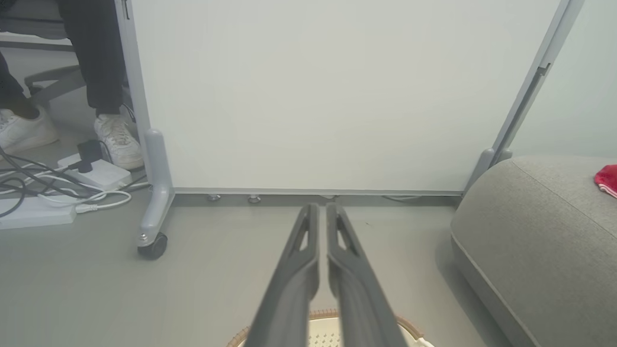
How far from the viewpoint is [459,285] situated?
2.181 feet

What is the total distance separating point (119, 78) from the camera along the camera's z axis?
85.8 cm

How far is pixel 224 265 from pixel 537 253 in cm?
59.4

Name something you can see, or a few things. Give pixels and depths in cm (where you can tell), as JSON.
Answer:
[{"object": "seat", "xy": [540, 250], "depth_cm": 43.9}, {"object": "basket", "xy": [233, 344]}]

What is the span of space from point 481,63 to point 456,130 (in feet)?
0.605

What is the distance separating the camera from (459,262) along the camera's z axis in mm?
638

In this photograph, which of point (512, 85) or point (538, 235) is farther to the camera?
point (512, 85)

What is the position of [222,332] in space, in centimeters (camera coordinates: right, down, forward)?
(-15.3, 28.4, 52.3)

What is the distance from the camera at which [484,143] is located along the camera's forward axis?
0.828 metres

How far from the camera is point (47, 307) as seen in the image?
20.60 inches

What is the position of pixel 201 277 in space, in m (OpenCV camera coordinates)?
(-0.222, 0.216, 0.612)

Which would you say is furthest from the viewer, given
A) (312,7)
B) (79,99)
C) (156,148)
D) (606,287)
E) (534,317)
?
(79,99)

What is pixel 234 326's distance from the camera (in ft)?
1.750

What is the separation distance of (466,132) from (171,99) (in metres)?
0.756

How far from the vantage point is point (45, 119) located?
0.968m

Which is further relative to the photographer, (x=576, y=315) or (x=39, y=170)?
(x=39, y=170)

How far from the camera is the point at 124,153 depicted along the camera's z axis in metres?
0.899

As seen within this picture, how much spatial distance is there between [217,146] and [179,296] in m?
0.330
